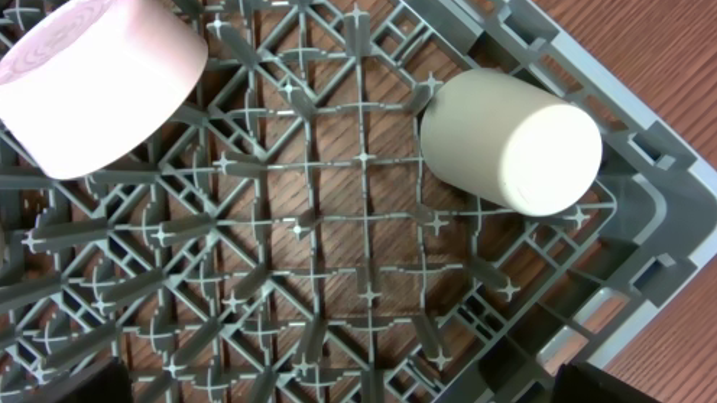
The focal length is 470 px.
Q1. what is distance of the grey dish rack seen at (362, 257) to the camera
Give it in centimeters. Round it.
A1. Maybe 34 centimetres.

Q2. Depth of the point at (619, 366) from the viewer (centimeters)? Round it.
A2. It's roughly 36 centimetres from the lens.

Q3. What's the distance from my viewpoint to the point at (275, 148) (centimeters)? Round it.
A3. The camera is 33 centimetres from the point at (275, 148).

